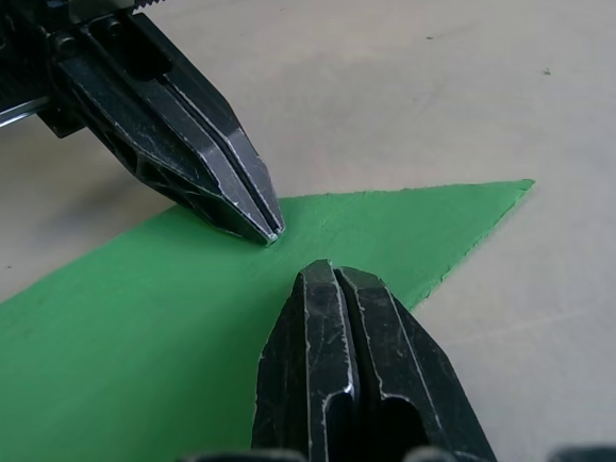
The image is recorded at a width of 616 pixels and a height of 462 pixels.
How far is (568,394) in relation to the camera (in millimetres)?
84

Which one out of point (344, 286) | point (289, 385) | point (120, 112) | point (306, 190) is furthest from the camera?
point (306, 190)

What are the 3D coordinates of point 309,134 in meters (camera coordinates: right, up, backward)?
(0.000, 0.034, -0.145)

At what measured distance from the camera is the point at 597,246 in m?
0.104

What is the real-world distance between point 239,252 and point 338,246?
0.028 m

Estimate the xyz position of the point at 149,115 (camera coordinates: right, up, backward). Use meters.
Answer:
(-0.040, 0.029, -0.104)

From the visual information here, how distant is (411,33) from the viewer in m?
0.182

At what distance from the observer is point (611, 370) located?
0.086m

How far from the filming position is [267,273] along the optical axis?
0.110m

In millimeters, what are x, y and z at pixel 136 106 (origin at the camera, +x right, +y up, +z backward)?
(-43, 31, -104)

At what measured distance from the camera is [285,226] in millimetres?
120

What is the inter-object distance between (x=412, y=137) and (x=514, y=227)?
0.150 feet

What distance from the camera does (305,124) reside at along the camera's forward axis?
14.9cm

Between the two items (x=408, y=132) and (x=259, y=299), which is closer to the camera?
(x=259, y=299)

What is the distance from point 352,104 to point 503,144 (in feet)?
0.179

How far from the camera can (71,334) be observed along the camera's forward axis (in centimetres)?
10.2

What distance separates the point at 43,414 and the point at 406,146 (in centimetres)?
12.2

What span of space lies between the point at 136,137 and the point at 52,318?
51 mm

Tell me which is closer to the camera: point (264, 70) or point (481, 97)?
point (481, 97)

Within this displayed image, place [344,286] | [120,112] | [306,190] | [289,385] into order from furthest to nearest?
1. [306,190]
2. [120,112]
3. [344,286]
4. [289,385]

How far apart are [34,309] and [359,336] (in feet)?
0.301

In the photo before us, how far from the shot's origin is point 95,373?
9.5 cm

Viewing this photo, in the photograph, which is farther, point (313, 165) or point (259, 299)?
point (313, 165)
